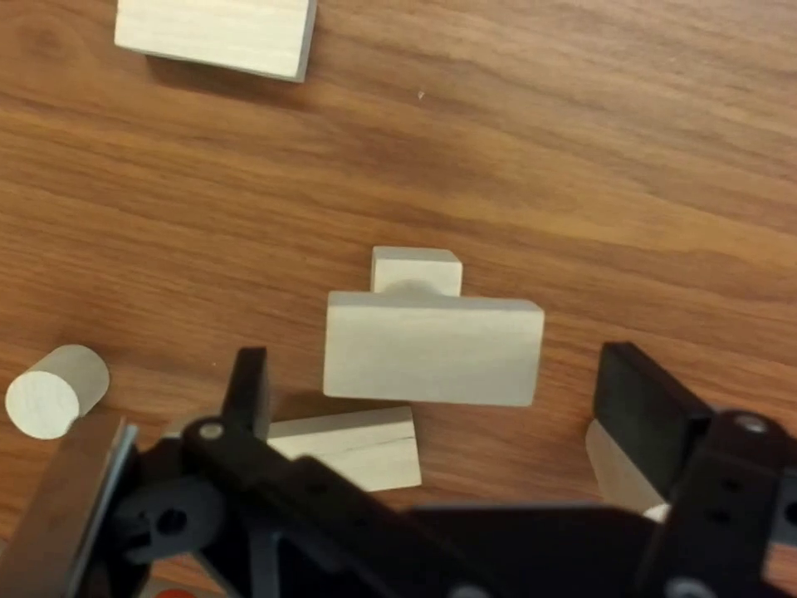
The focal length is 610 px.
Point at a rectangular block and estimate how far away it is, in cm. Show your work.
Pixel: (246, 36)
Edges: (114, 40), (310, 40)
Size in the image = 310 − 114 = 196 px
Real size ≈ 6.5 cm
Depth = focal length × real size ÷ size in the image = 610 × 6.5 ÷ 196 = 20.2 cm
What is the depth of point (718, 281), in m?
0.242
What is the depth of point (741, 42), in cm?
21.9
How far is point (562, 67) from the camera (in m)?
0.225
